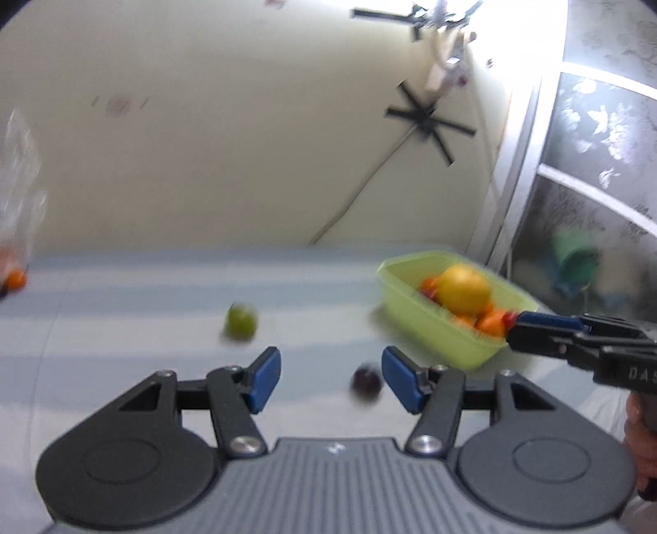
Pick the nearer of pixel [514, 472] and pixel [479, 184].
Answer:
From the camera's viewpoint, the closer of pixel [514, 472] and pixel [479, 184] is pixel [514, 472].
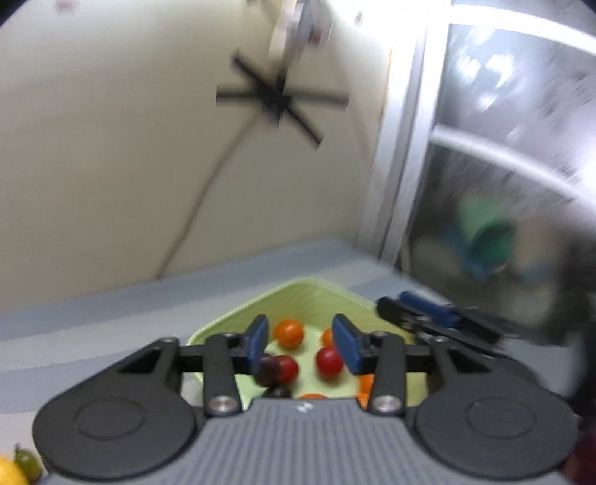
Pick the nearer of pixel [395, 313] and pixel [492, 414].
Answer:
From the camera's viewpoint, the closer of pixel [395, 313] and pixel [492, 414] is pixel [492, 414].
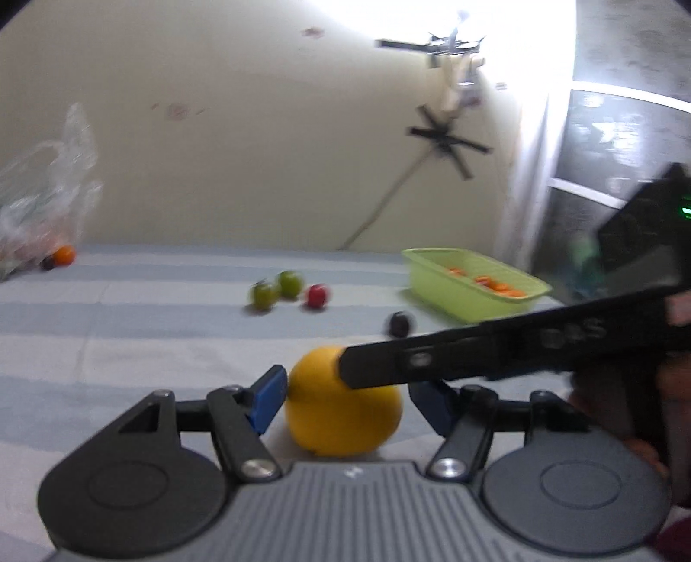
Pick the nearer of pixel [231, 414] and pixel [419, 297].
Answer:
From the camera's viewpoint, the closer of pixel [231, 414] and pixel [419, 297] is pixel [231, 414].
